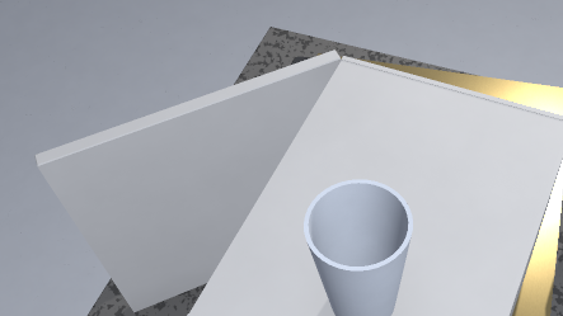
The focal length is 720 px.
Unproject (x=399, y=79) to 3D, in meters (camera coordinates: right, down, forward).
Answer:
(0.109, -0.072, 0.665)

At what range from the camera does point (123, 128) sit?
666mm

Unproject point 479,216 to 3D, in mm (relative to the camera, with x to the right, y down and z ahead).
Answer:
(158, 46, 562)

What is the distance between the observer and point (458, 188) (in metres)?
0.582

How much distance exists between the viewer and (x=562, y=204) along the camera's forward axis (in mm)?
895

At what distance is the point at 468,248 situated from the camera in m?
0.546

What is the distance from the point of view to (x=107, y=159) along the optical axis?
67.6cm

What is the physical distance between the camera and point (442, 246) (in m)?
0.549

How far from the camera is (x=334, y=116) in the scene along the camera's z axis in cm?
64.6

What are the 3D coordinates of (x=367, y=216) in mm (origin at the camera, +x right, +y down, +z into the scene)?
(59, 40, 489)

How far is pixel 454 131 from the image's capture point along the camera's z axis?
619 millimetres

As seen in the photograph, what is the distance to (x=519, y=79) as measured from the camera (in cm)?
196.1
